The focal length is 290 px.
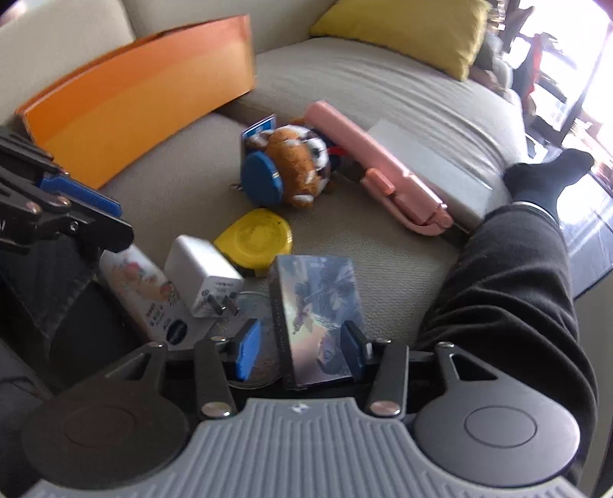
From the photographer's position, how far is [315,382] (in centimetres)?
12.8

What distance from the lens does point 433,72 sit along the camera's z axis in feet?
1.634

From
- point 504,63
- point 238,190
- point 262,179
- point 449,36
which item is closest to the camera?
point 262,179

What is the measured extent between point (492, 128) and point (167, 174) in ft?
1.714

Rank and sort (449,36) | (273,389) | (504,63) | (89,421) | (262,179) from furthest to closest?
(504,63), (449,36), (262,179), (273,389), (89,421)

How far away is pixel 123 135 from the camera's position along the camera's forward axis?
217mm

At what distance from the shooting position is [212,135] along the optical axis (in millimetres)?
294

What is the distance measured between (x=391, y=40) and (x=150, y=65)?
0.611 meters

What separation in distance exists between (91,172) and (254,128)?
16.3 centimetres

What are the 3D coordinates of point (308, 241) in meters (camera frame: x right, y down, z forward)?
(0.001, -0.014, 0.233)

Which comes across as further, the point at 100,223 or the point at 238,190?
the point at 238,190

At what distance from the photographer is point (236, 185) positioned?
25.2 centimetres

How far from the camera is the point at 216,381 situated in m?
0.067

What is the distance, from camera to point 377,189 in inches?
9.76

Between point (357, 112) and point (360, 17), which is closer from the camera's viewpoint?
point (357, 112)

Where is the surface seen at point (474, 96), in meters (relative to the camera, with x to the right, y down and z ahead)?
(0.362, -0.355, 0.472)

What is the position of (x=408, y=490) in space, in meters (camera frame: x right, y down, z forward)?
(0.017, 0.038, 0.033)

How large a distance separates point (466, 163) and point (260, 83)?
315mm

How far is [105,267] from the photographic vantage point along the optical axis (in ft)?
0.582

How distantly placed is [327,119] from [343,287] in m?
0.169

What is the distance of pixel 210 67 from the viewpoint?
10.34 inches

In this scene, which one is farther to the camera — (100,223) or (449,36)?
(449,36)

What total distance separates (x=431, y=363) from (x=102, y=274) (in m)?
0.223
